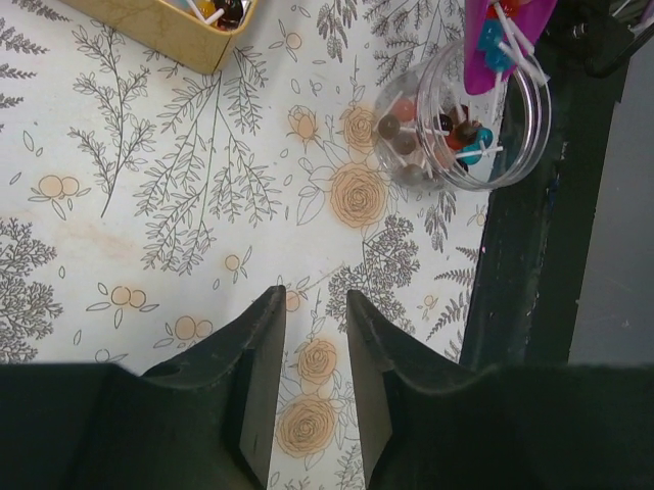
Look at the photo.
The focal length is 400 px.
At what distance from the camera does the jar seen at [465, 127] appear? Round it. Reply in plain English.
The camera is 10 inches from the jar seen at [465, 127].

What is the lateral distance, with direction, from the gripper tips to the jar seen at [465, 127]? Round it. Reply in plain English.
Close to 4 inches right.

